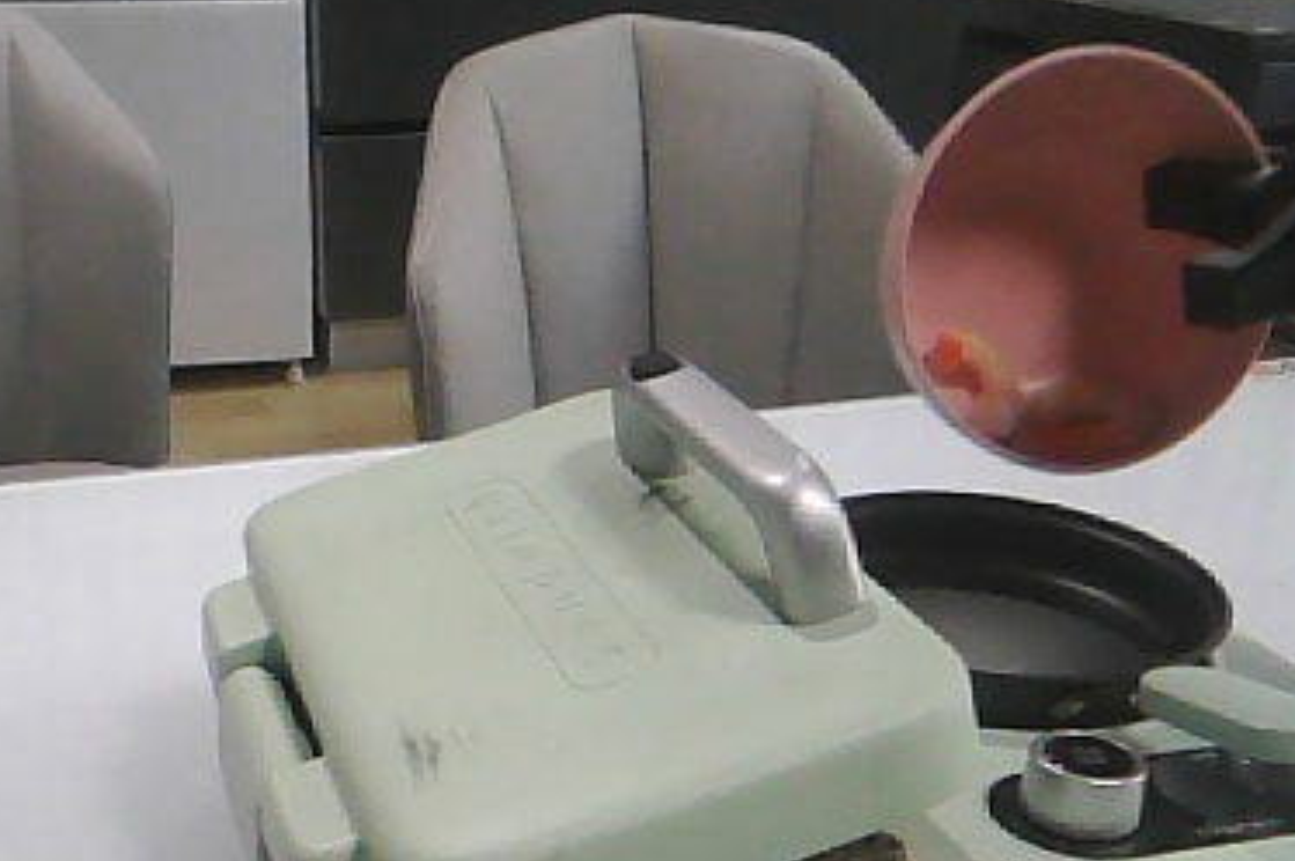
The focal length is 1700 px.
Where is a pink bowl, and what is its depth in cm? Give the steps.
Location: (1029, 293)
Endpoints: (1069, 50), (1077, 470)
Size in pixels = sqrt((1077 - 1069)^2 + (470 - 50)^2) = 420 px
True size: about 13.3 cm
Depth = focal length * true size / size in pixels = 1700 * 13.3 / 420 = 53.8 cm
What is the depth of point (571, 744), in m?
0.451
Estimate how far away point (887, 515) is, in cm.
68.6
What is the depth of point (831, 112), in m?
1.427
